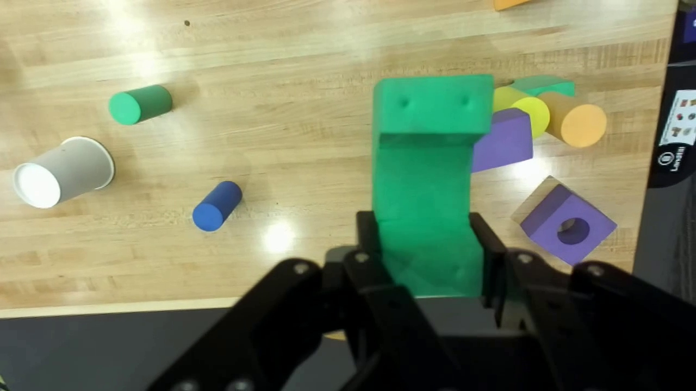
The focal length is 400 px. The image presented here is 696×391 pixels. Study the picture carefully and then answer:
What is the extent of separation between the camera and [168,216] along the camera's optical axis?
0.574 m

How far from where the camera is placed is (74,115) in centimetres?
53.0

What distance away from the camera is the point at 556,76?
472 millimetres

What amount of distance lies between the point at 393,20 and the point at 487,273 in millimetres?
394

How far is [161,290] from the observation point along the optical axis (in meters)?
0.622

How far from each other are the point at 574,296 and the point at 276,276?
84 mm

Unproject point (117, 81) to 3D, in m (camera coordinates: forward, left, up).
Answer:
(0.508, 0.294, 0.146)

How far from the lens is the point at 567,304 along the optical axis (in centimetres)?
9.7

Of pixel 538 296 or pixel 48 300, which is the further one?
pixel 48 300

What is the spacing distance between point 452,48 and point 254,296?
43.9 centimetres

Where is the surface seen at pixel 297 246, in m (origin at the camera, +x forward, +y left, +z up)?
(0.579, 0.074, -0.074)

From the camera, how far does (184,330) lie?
6.438ft

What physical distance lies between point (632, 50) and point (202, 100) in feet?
1.691

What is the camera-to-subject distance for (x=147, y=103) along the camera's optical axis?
0.457 metres

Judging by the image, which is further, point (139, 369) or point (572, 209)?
point (139, 369)

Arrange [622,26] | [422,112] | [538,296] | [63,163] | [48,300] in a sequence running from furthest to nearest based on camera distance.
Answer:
[48,300] > [63,163] > [622,26] > [422,112] > [538,296]

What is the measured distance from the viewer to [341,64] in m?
0.482

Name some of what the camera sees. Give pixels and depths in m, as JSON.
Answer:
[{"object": "green arch", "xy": [423, 178], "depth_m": 0.154}]
